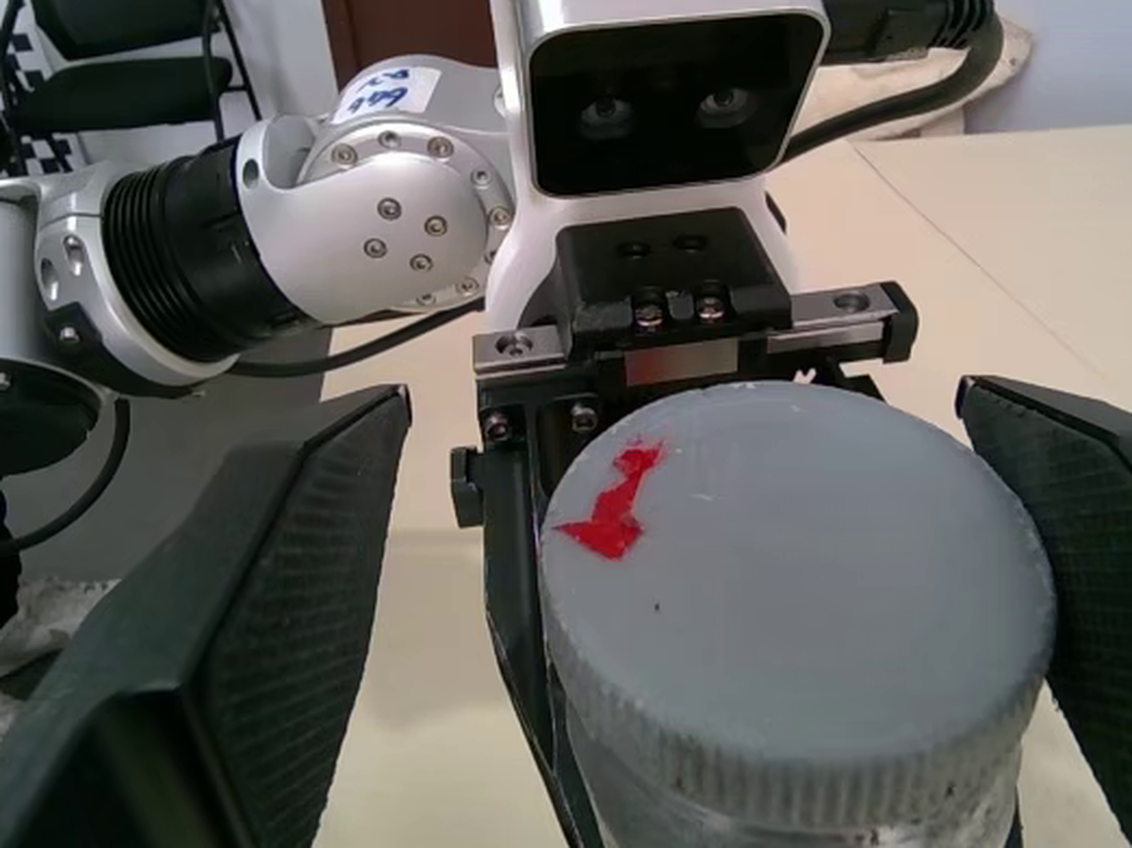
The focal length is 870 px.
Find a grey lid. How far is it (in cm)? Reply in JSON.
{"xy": [814, 640], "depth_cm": 7.2}
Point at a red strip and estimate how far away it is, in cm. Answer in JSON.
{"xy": [612, 530], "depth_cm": 8.2}
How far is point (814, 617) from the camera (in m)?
0.074
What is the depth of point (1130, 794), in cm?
6.9
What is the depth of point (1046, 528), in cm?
8.3
